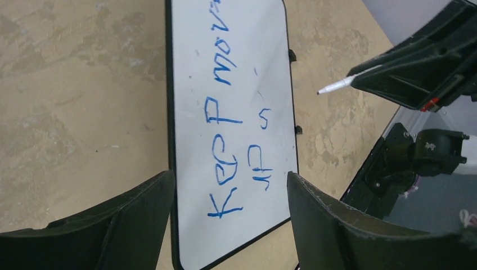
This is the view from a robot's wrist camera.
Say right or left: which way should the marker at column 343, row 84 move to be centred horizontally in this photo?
left
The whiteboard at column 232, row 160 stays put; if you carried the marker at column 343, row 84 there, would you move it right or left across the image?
left
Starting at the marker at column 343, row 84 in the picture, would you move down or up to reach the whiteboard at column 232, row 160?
down
